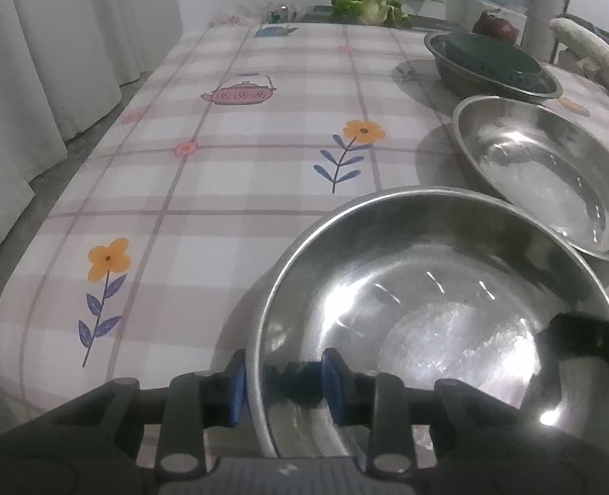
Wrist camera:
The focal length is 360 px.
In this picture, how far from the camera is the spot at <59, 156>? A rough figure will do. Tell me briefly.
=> 1.07 m or so.
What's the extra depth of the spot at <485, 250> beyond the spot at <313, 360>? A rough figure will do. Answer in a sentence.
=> My estimate is 0.03 m.
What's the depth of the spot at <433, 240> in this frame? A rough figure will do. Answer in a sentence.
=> That's 0.20 m.
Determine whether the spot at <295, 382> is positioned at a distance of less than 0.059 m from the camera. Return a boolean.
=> false
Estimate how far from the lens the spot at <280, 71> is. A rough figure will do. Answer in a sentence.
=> I'd say 0.37 m.
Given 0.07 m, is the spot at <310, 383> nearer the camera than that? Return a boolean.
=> false
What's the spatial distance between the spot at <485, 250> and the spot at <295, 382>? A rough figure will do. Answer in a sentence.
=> I'd say 0.13 m.
